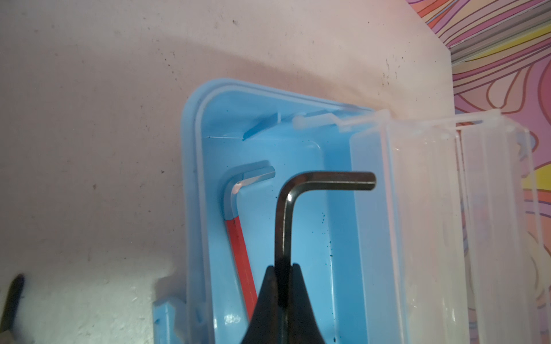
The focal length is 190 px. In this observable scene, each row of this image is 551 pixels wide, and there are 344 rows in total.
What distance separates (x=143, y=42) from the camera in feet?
0.44

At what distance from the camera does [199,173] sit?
8.1 centimetres

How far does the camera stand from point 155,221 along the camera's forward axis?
129 millimetres

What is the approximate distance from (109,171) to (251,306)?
135 mm

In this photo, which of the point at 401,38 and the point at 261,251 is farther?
the point at 401,38

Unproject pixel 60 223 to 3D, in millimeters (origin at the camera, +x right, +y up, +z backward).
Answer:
(-120, -28, -106)

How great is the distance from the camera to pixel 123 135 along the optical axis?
12.3cm

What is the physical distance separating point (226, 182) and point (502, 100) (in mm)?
668

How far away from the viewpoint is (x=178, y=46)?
145 millimetres

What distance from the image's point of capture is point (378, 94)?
0.29 metres

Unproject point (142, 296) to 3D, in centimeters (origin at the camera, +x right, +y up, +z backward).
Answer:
(-8.6, -7.6, -12.3)

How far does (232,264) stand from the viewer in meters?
0.15

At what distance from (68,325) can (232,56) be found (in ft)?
0.65

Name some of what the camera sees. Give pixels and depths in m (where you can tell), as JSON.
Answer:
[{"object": "clear tray", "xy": [372, 223]}, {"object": "red hex key", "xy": [238, 238], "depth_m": 0.149}, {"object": "light-blue case", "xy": [194, 178], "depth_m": 0.080}, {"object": "black hex key", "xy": [325, 180], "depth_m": 0.089}]

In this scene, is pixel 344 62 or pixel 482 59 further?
pixel 482 59

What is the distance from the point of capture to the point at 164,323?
11.9 centimetres

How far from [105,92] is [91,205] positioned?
0.214 ft

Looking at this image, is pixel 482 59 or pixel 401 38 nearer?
pixel 401 38
